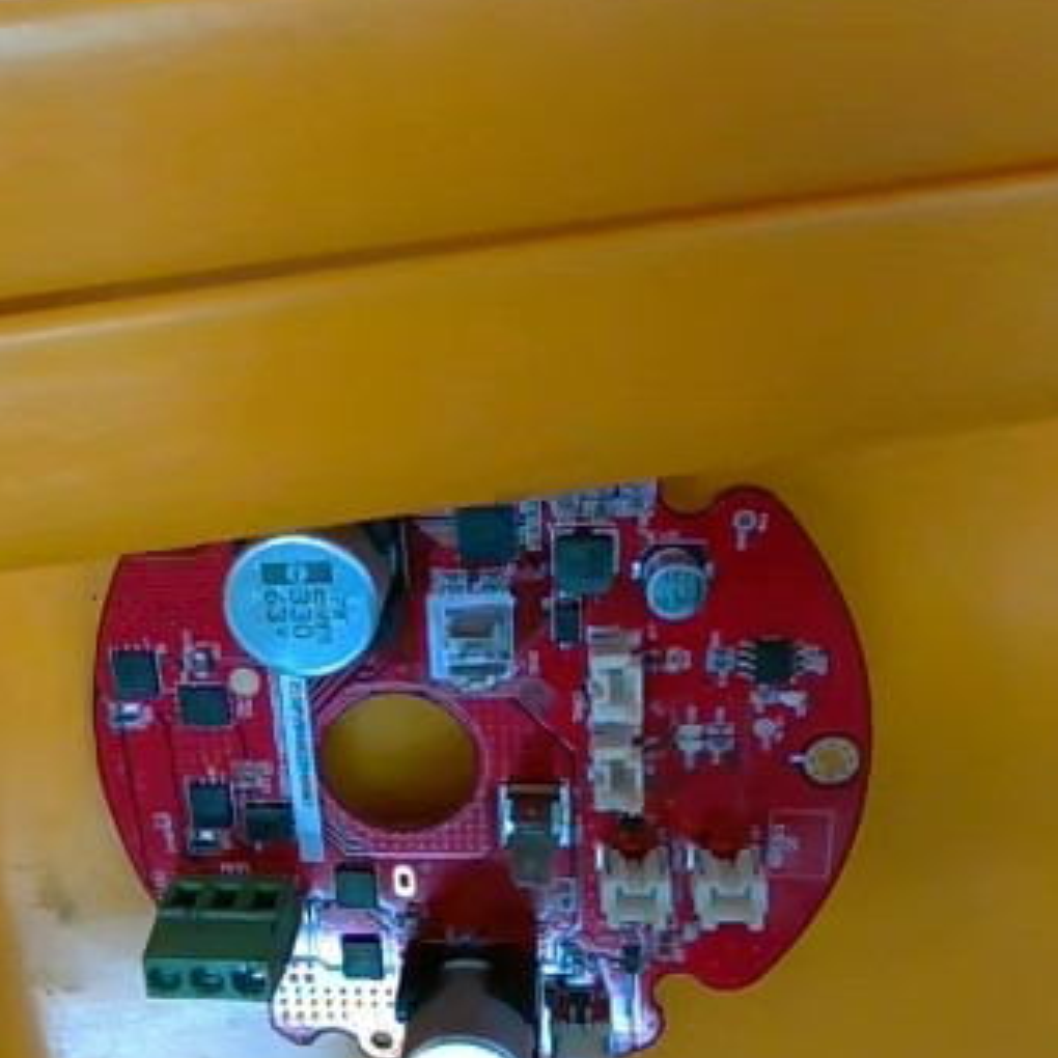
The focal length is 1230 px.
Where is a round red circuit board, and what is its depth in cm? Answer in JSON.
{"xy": [695, 773], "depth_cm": 14.2}
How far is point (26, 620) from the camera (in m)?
0.145
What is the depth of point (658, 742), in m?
0.141
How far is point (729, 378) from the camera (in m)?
0.073
